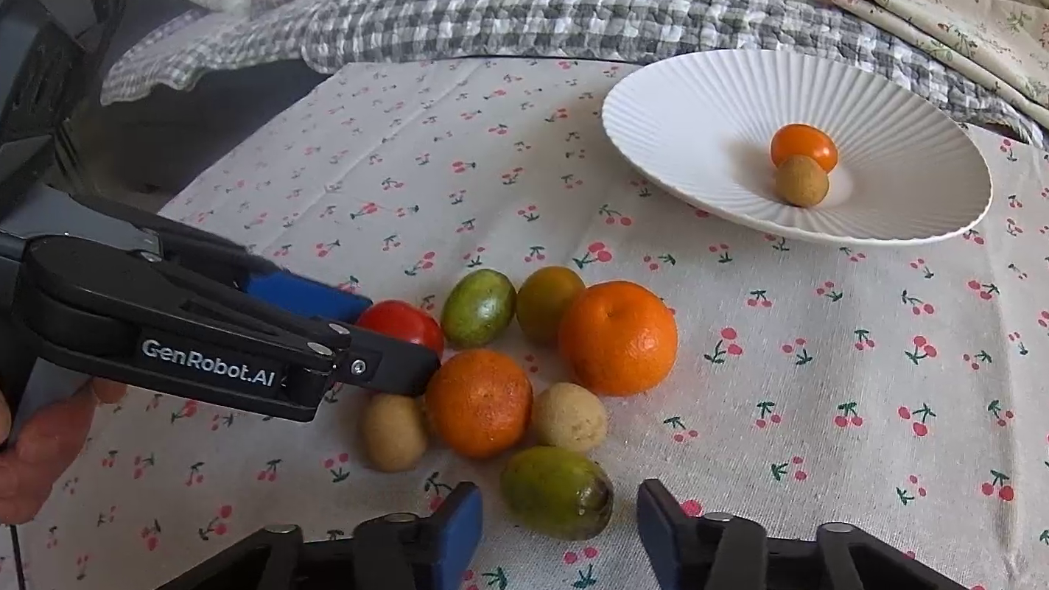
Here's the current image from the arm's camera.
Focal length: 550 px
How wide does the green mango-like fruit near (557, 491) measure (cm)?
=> 3.6 cm
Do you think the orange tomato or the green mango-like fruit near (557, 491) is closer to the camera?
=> the green mango-like fruit
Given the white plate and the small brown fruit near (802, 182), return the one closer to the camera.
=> the small brown fruit
